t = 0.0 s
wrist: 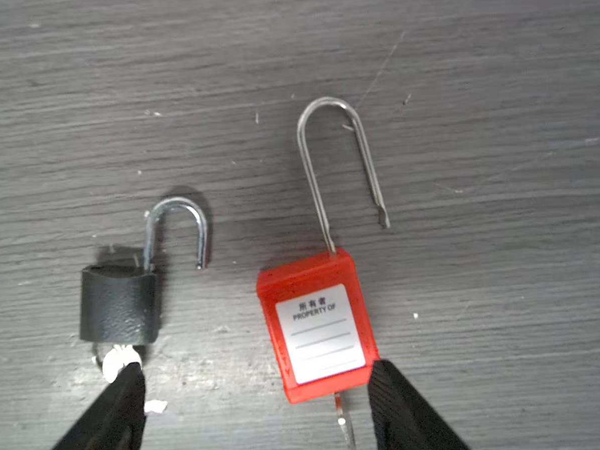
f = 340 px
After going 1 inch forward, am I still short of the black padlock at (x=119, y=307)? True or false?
true
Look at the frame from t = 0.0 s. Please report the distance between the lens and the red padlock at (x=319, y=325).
5.0 inches
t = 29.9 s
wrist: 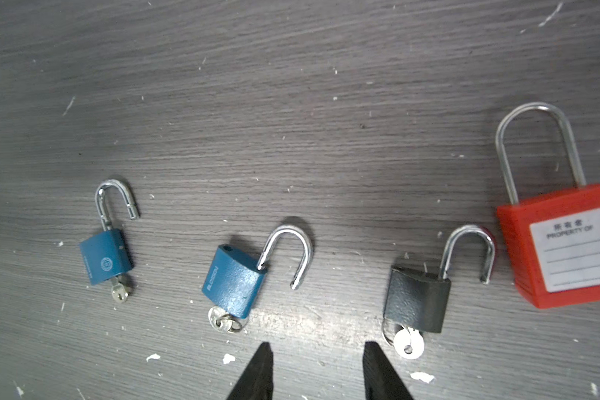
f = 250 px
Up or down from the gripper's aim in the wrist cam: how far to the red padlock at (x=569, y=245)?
1.0 inches up
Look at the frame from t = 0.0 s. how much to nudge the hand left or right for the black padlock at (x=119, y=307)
2.2 inches to the left
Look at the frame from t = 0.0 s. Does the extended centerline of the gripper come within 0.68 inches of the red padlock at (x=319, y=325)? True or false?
false
